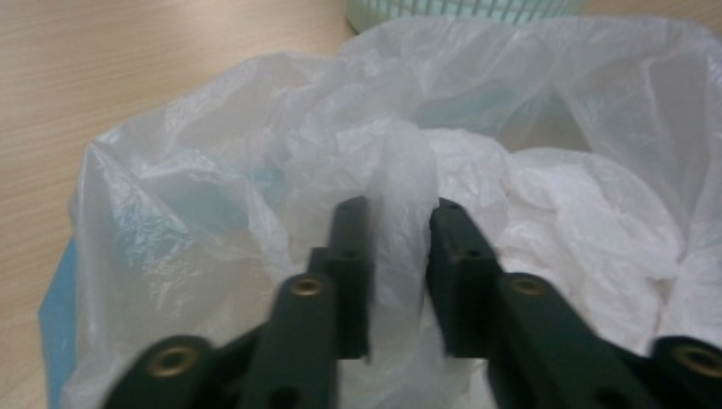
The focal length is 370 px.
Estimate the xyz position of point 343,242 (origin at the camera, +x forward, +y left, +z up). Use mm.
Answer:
(86, 4, -9)

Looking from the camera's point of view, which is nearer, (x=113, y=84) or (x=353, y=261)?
(x=353, y=261)

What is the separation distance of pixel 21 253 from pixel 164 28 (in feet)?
0.65

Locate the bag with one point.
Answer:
(509, 128)

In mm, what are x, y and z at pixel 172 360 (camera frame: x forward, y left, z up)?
(58, 30, -24)

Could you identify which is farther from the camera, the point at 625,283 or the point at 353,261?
the point at 625,283

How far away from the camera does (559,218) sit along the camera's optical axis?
0.18m

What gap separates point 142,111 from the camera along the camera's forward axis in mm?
223

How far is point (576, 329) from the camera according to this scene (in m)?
0.06

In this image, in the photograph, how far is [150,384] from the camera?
2.08 inches

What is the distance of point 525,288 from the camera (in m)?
0.07

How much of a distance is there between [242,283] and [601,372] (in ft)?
0.49

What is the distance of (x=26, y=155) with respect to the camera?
194mm

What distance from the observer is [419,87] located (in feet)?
0.63

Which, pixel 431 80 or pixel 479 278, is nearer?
pixel 479 278

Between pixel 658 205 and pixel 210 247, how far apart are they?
22.6cm

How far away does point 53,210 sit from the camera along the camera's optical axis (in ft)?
0.58
